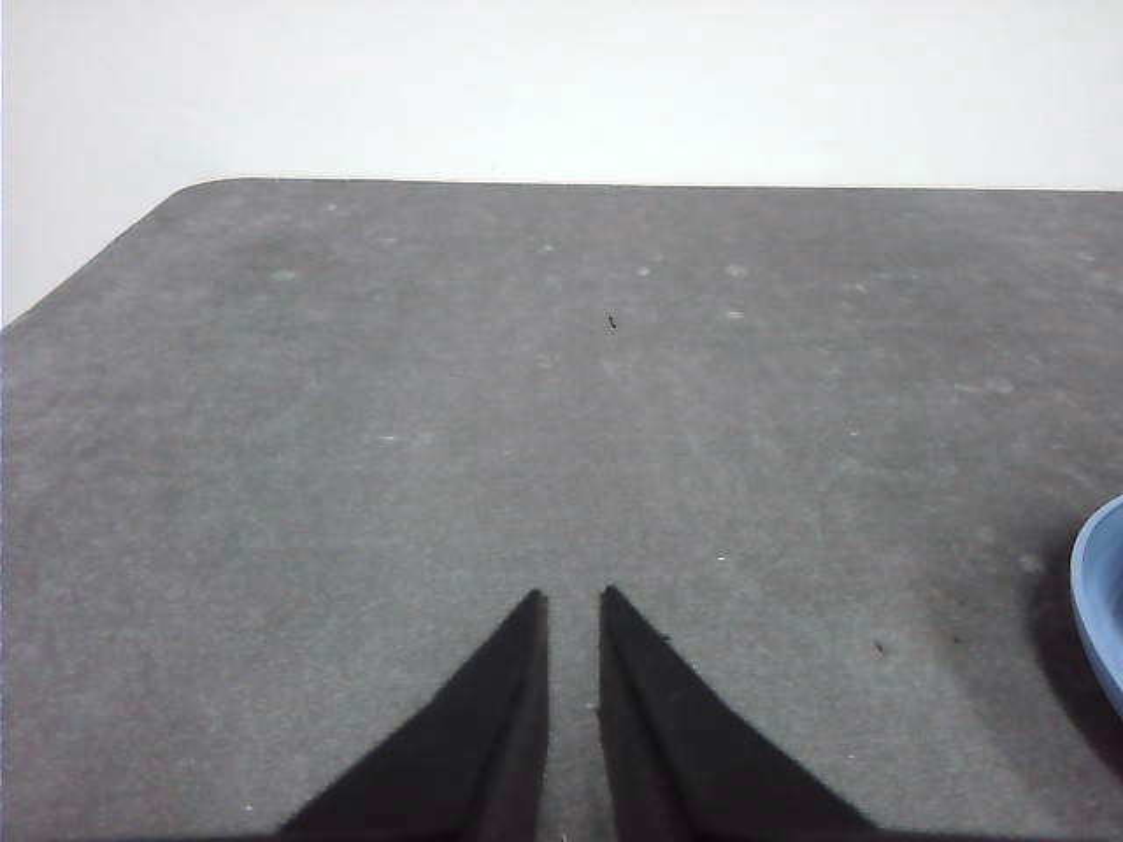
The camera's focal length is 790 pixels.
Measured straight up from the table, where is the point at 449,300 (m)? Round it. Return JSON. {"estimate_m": 0.00}
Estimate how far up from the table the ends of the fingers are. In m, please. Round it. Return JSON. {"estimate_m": 0.12}
